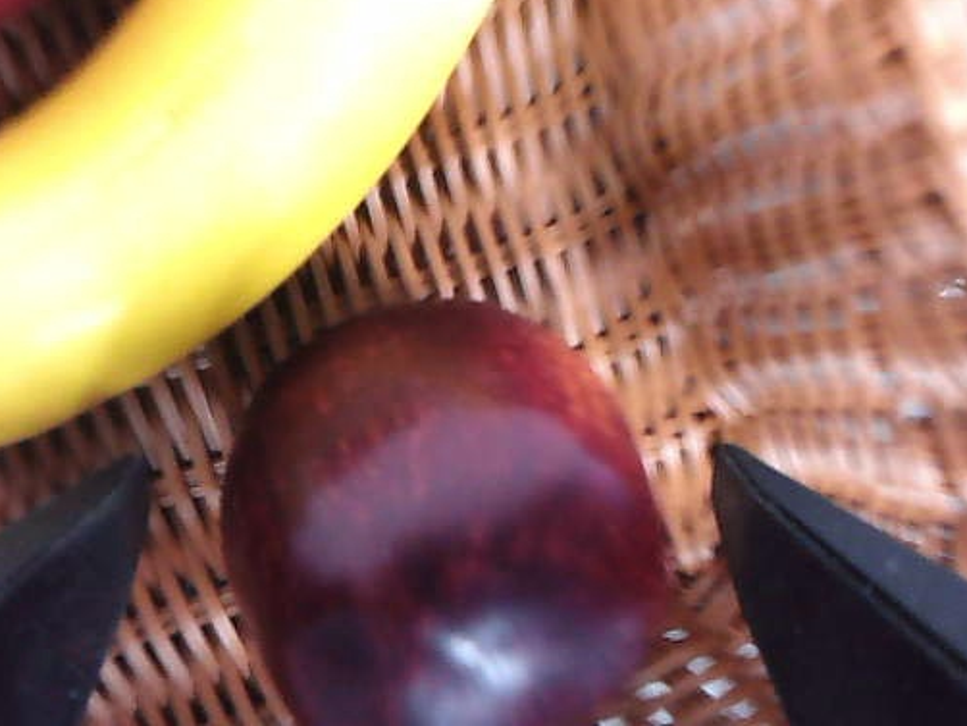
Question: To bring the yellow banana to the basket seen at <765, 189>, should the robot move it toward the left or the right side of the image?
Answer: right

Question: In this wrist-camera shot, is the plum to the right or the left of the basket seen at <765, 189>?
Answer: left

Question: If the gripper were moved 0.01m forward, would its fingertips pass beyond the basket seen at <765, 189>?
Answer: no

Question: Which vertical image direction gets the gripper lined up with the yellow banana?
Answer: up

